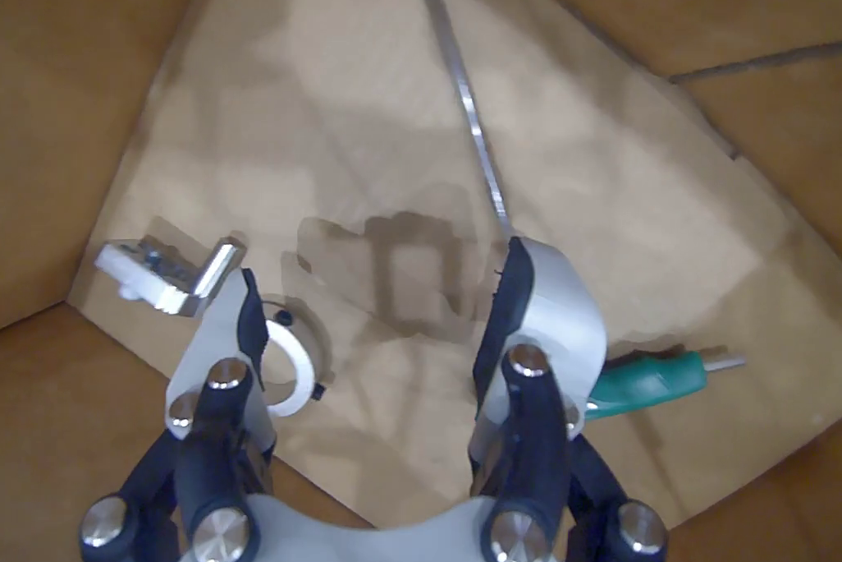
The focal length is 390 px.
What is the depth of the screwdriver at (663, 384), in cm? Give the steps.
Actual size ≈ 1.5 cm
Edges: (657, 357), (667, 401)
Apparent size = √((667 - 657)² + (401 - 357)²) = 45 px
Depth = focal length × actual size / apparent size = 390 × 1.5 / 45 = 13.0 cm
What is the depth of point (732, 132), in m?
0.109
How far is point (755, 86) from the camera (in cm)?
8.4
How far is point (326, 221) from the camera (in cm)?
14.8
